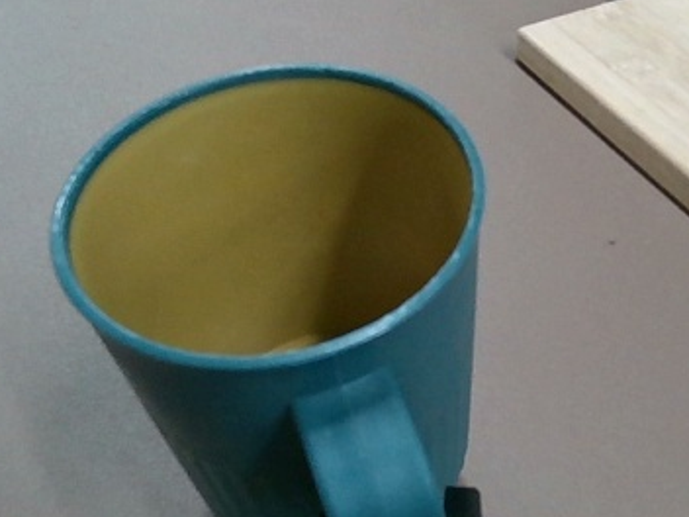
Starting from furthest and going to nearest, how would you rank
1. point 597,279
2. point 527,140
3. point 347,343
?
point 527,140 > point 597,279 > point 347,343

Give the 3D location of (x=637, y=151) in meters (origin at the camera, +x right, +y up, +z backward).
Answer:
(0.130, 0.048, -0.324)

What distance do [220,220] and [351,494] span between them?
0.085 meters

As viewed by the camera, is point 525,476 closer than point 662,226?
Yes

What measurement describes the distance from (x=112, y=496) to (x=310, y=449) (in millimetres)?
134

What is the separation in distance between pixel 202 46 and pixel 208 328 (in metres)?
0.233

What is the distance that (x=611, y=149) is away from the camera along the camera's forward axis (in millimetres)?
336

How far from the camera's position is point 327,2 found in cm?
42.1

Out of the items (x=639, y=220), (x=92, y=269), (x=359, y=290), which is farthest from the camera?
(x=639, y=220)

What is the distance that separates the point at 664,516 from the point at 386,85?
0.512 feet

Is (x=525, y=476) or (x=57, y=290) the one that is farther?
(x=57, y=290)

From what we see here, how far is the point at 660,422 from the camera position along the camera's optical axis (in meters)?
0.241

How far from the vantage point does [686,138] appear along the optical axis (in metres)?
0.317

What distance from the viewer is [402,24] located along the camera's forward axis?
406mm

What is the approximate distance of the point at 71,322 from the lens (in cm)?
27.5

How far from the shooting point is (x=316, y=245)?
0.650 ft

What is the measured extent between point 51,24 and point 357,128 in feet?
0.943

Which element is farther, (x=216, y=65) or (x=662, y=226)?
(x=216, y=65)

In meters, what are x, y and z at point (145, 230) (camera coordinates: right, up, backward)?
(-0.041, 0.006, -0.168)

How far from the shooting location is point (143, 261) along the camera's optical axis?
170mm

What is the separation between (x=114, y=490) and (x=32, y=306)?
81 mm

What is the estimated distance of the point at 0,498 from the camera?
0.762ft

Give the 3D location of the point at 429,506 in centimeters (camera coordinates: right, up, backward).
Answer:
(1.3, -3.9, -11.8)
